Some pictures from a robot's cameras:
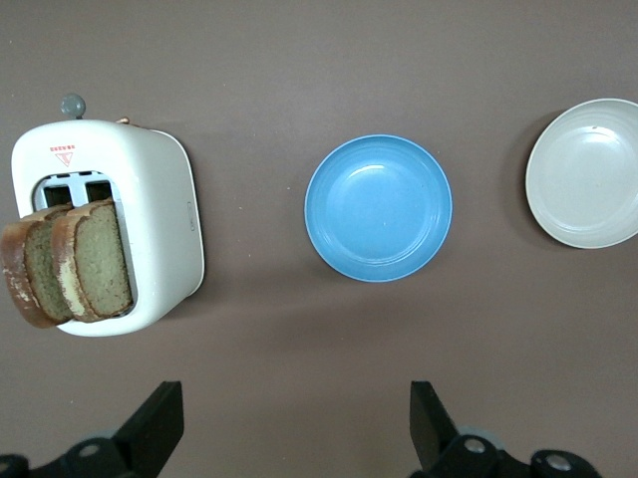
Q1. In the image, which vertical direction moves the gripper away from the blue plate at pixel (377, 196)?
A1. down

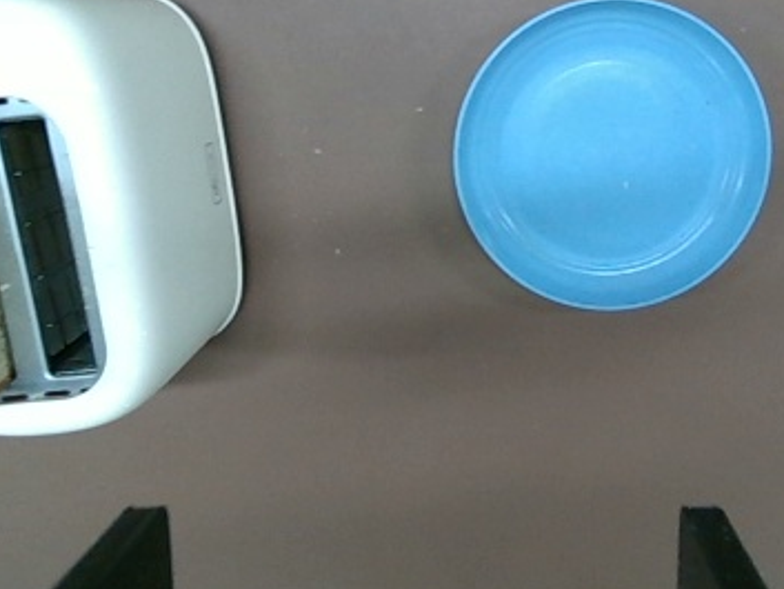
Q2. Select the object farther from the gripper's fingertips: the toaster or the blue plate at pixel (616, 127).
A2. blue plate

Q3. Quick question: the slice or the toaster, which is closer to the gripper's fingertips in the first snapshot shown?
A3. slice

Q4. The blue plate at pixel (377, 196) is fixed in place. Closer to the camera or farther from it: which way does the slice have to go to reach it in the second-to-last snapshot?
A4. farther

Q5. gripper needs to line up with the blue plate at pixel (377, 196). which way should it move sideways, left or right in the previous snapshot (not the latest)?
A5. right

